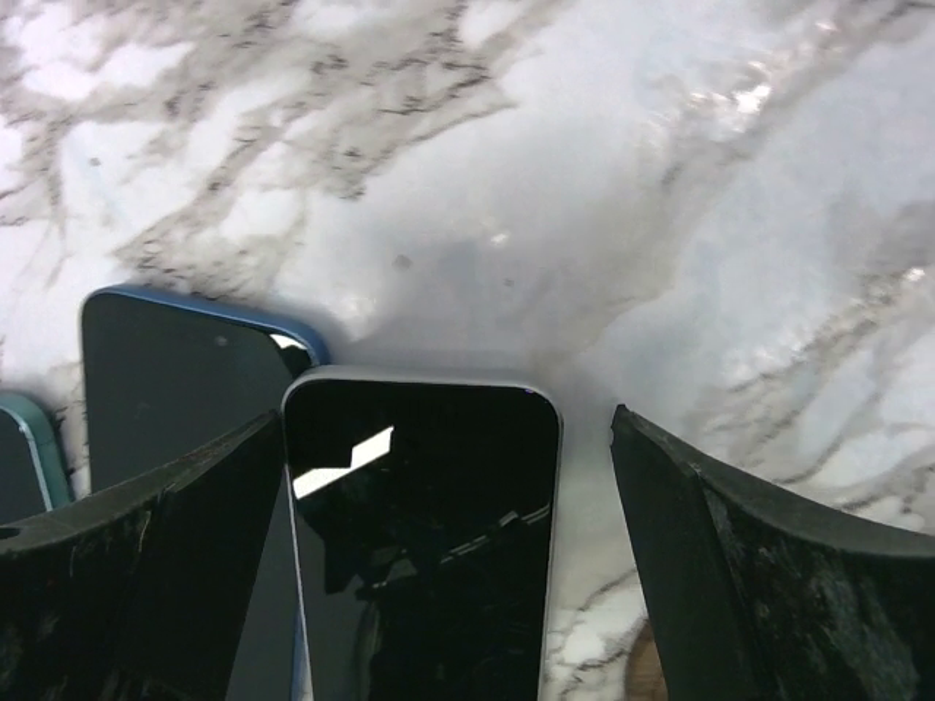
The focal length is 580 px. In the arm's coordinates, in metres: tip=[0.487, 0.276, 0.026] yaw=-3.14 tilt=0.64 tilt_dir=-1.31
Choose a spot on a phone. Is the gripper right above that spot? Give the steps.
Phone: pixel (424, 475)
Where the gripper would land: (447, 429)
Offset right in the image ≈ -0.006 m
Offset up in the image ≈ -0.011 m
Image right, in the arm's axes = (cos(yaw), sin(yaw)) = (cos(-3.14), sin(-3.14)) = (-1.000, -0.002)
Image up, in the arm's axes = (-sin(yaw), cos(yaw)) = (0.002, -1.000)
Move = offset right × image right + offset up × image up = -0.006 × (-1.000, -0.002) + (-0.011) × (0.002, -1.000) = (0.006, 0.011) m
New position = tip + move = (0.487, 0.276) + (0.006, 0.011) = (0.493, 0.287) m
Distance to move = √(0.006² + 0.011²) = 0.013 m
Lined up (within 0.02 m)? 0.013 < 0.02, so yes
